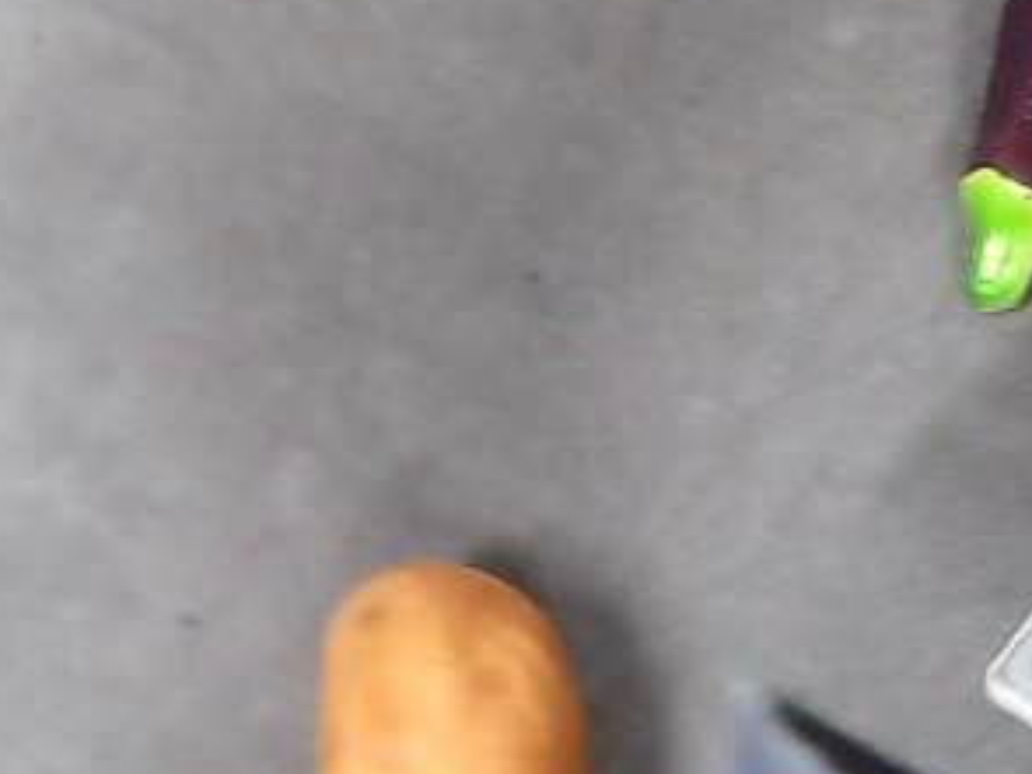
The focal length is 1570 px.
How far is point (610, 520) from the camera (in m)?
0.41
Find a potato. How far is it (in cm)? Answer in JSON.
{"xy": [460, 758], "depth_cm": 34.2}
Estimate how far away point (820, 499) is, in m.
0.39
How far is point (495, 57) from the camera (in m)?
0.47
